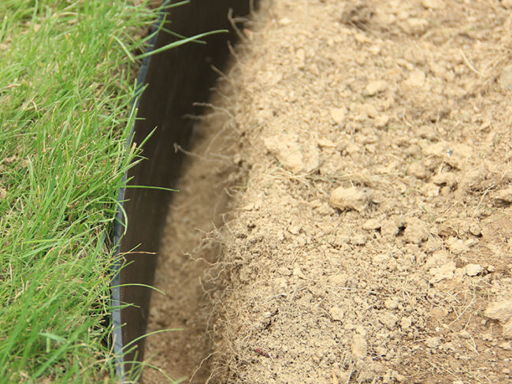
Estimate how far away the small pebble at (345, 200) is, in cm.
188.6
